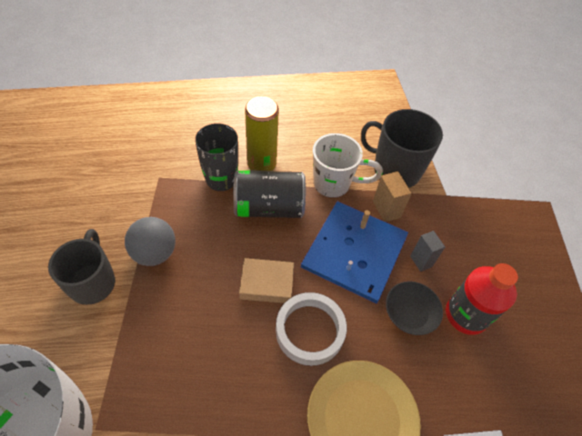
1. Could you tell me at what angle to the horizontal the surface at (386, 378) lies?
about 24 degrees
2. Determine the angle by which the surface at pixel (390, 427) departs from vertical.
about 90 degrees
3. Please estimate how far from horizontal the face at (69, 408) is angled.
about 90 degrees
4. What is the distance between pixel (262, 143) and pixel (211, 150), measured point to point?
about 4 inches
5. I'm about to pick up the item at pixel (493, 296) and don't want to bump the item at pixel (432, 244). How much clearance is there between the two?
about 2 inches
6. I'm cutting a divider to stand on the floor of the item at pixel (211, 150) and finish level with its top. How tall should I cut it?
about 4 inches
